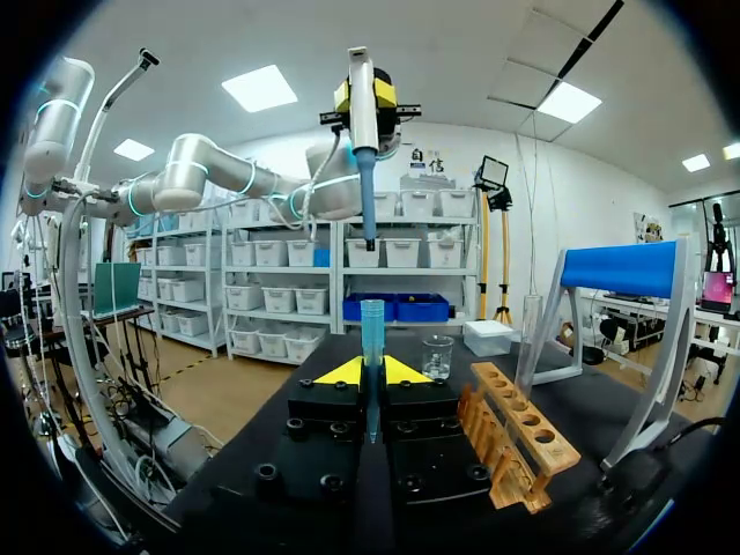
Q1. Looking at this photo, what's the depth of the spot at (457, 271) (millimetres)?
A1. The spot at (457, 271) sits about 1877 mm away.

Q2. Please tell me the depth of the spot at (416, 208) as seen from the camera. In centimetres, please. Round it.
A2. It's about 195 cm away.

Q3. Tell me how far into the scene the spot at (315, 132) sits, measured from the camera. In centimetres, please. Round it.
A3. Roughly 251 cm from the viewpoint.

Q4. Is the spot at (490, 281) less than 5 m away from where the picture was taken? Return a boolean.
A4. true

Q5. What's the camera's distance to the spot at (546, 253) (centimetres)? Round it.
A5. It's roughly 232 cm from the lens.

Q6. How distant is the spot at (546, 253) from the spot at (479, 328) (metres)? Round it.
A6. 2.45 m or so.

